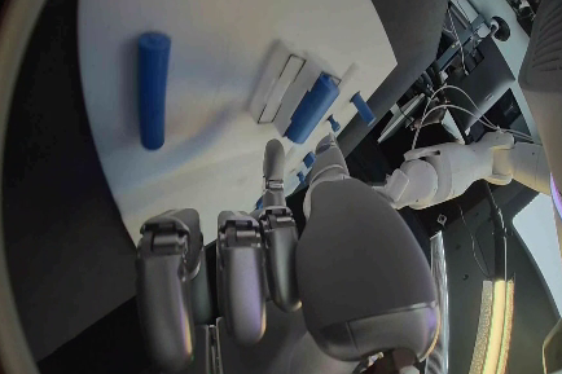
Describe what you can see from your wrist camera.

My dark grey robotic fingers are in the foreground, reaching toward a white surface with several blue objects on it. A white robotic arm is visible on the right, with cables and dark equipment behind it. A glowing yellowish strip is at the lower right.

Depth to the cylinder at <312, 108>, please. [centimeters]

14

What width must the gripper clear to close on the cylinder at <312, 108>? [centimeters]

2

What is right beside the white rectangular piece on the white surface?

A blue cylindrical object is right next to the white rectangular piece.

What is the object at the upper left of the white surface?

A blue cylinder.

